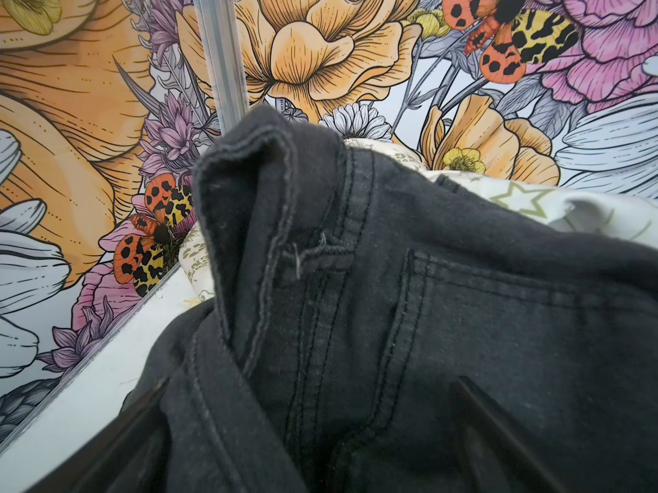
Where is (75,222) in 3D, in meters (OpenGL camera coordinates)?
(-0.241, 0.021, -0.249)

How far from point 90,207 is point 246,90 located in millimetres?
281

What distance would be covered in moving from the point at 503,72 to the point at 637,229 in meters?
0.28

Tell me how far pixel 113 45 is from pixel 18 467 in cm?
33.0

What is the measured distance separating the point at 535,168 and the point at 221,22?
474 millimetres

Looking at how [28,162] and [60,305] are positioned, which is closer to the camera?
[28,162]

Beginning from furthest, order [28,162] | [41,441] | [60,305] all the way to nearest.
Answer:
1. [60,305]
2. [28,162]
3. [41,441]

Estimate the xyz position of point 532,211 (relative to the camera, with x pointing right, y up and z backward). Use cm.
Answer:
(10.0, 1.7, -14.2)

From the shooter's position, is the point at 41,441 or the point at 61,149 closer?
the point at 41,441

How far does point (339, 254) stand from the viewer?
9.6 centimetres

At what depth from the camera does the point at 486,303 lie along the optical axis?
0.10 metres

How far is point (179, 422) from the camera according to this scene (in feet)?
0.26

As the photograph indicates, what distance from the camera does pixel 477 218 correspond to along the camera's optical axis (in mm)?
100

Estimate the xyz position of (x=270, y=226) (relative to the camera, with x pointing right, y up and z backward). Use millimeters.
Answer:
(-17, 6, -79)

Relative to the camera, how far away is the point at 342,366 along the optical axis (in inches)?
4.18

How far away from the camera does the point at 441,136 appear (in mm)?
400

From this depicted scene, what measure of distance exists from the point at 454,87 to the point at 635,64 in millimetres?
177

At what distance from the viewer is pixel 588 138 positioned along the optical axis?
1.180ft

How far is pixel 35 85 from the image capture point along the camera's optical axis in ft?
0.67

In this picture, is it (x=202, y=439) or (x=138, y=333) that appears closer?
(x=202, y=439)

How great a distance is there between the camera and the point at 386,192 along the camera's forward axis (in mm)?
99

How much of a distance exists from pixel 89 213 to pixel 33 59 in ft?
0.40

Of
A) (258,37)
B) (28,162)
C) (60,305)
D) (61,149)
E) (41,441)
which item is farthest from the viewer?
(258,37)
